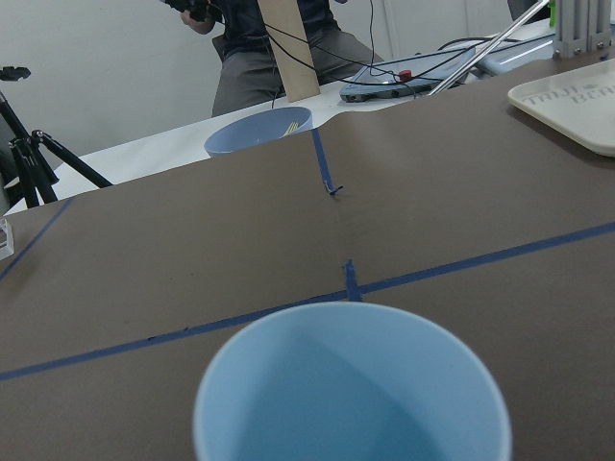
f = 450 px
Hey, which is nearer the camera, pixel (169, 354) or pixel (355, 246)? pixel (169, 354)
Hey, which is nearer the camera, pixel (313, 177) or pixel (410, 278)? pixel (410, 278)
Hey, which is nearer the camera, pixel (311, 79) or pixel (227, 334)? pixel (227, 334)
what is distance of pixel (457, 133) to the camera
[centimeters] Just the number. 52.7
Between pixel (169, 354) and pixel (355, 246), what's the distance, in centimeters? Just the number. 17.4
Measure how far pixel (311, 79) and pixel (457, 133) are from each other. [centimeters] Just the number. 76.0
